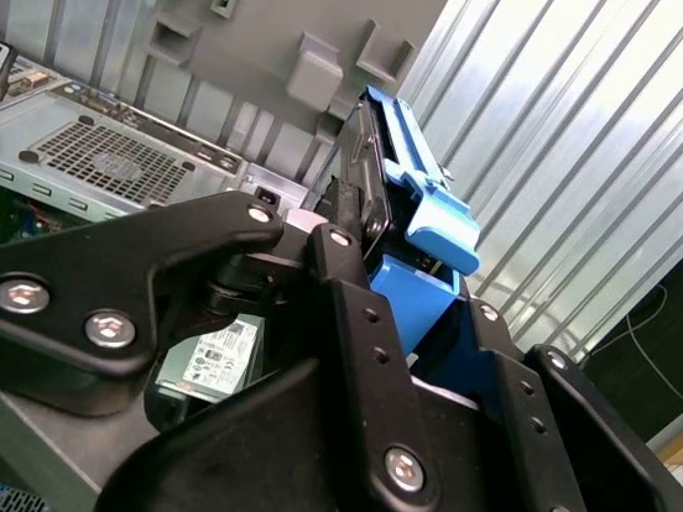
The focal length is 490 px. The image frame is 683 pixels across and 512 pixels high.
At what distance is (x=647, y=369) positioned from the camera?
1.462 m

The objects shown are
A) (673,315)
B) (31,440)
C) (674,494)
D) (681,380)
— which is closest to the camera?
(31,440)

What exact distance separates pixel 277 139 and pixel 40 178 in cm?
21.5

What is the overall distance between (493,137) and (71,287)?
448 millimetres

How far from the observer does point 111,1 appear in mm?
403

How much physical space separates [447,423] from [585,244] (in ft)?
1.641

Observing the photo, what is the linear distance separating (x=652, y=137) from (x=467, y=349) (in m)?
0.462

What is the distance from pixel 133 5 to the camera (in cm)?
40.4

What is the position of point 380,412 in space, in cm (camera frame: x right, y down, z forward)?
(0.6, 2.2, 7.0)

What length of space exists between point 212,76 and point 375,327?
0.396 m

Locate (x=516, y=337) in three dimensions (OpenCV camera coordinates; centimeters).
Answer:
(21.0, 9.7, 58.3)

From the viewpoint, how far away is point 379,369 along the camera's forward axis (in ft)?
0.256

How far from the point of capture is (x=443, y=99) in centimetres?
44.5

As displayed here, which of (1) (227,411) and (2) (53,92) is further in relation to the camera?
(2) (53,92)

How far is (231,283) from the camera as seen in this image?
0.103 metres

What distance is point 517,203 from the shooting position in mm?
496

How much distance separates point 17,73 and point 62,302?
416mm

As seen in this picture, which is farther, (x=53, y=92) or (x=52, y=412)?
(x=53, y=92)

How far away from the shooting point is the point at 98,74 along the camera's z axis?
429 millimetres

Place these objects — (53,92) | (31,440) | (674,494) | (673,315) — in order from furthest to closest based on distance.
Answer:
1. (673,315)
2. (53,92)
3. (674,494)
4. (31,440)

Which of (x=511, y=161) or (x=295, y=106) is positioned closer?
(x=295, y=106)

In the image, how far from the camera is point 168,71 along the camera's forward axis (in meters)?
0.429

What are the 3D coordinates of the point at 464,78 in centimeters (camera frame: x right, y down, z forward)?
(11.0, -15.8, 43.6)
